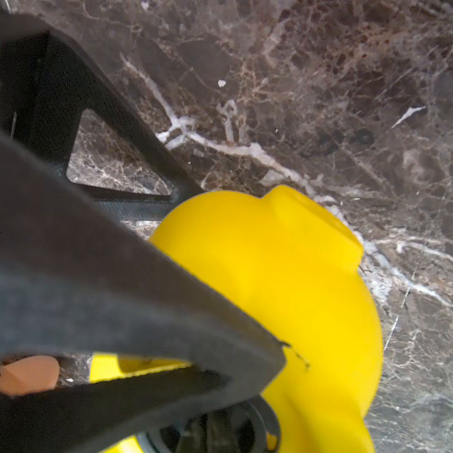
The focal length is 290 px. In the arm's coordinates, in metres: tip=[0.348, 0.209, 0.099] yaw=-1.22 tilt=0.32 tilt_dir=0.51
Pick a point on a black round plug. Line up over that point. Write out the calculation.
Black round plug: at (262, 430)
Where the gripper would land: (216, 320)
Offset right in the image ≈ 0.016 m
Offset up in the image ≈ 0.006 m (measured parallel to the ground, though from here the point appears below the landing spot)
Image right, in the arm's axes = (cos(yaw), sin(yaw)) = (cos(-1.22), sin(-1.22)) = (0.344, -0.939)
Image up, in the arm's axes = (-sin(yaw), cos(yaw)) = (0.939, 0.344)
Move = offset right × image right + offset up × image up = 0.016 × (0.344, -0.939) + 0.006 × (0.939, 0.344) = (0.011, -0.013) m
New position = tip + move = (0.348, 0.209) + (0.011, -0.013) = (0.359, 0.196) m
Distance to move = √(0.011² + (-0.013)²) = 0.017 m
Already lined up (within 0.02 m)? 0.017 < 0.02, so yes
